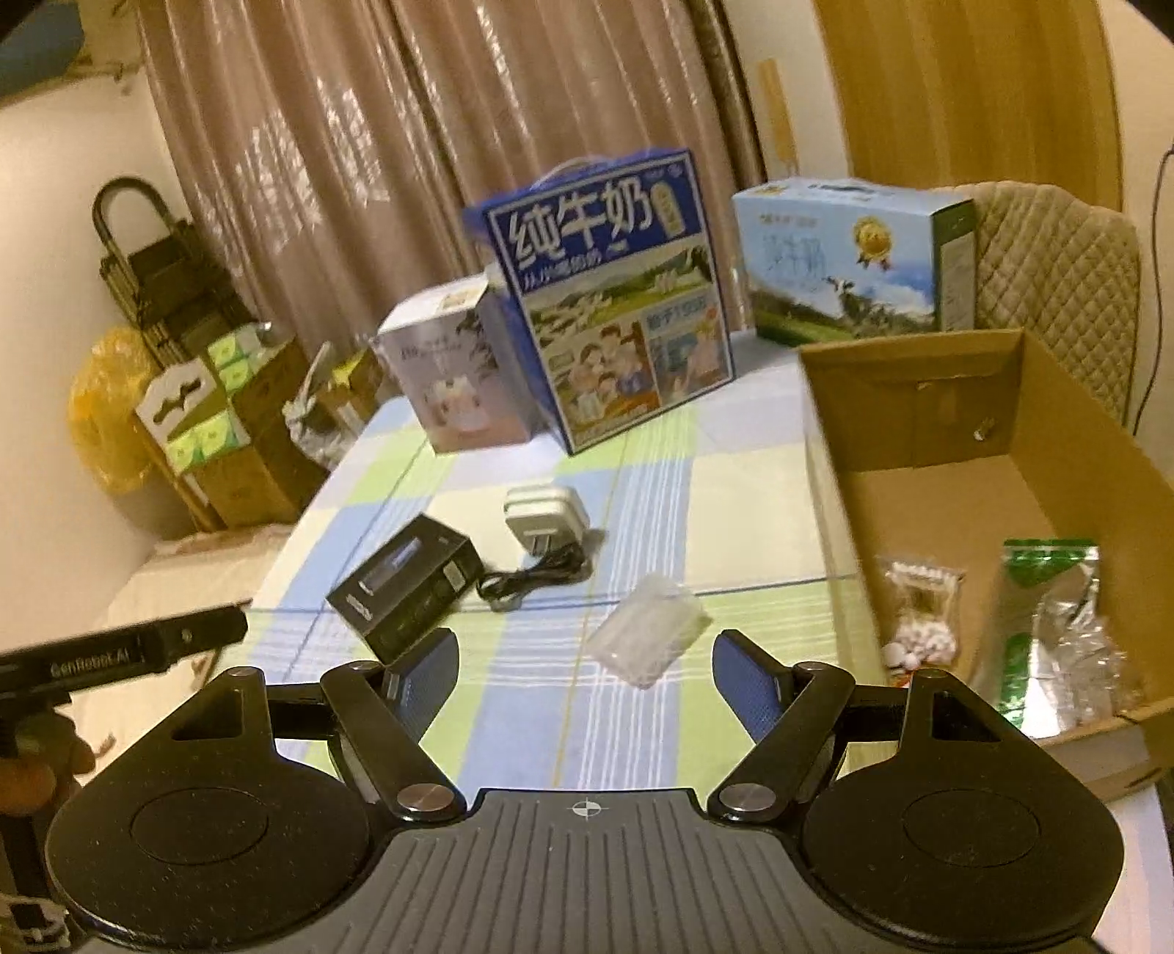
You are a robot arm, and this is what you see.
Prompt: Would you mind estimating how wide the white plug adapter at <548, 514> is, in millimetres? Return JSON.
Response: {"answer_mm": 65}

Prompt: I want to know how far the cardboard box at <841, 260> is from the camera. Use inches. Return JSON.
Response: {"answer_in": 19.9}

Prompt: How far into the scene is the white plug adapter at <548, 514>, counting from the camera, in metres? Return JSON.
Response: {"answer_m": 0.449}

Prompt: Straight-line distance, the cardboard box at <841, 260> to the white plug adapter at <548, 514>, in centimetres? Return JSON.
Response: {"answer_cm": 41.5}

